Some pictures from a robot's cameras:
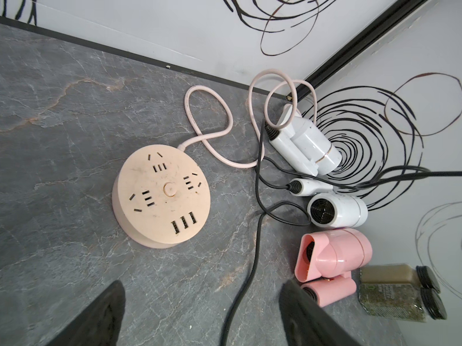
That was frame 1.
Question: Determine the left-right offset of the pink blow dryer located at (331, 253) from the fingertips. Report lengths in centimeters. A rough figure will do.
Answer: 19cm to the right

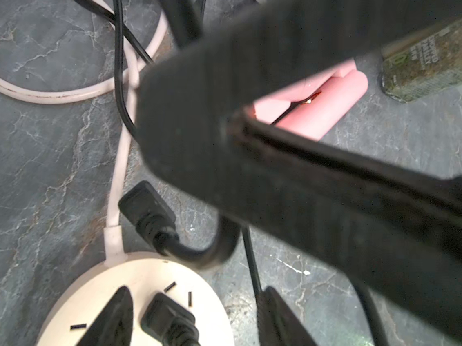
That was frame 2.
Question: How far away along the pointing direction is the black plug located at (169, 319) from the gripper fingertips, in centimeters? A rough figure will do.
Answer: 2cm

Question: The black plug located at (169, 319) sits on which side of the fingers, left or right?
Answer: left

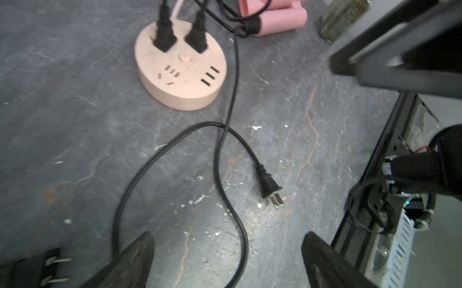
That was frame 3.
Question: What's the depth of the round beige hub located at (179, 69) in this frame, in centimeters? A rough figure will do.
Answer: 19cm

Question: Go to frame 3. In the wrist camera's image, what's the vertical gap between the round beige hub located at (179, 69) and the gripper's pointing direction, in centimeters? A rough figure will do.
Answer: 8cm up

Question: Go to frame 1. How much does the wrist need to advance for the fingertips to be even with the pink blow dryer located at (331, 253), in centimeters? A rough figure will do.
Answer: 15cm

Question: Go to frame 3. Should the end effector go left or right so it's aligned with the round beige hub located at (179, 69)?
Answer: left

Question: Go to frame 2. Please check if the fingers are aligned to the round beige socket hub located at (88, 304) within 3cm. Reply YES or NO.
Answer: NO

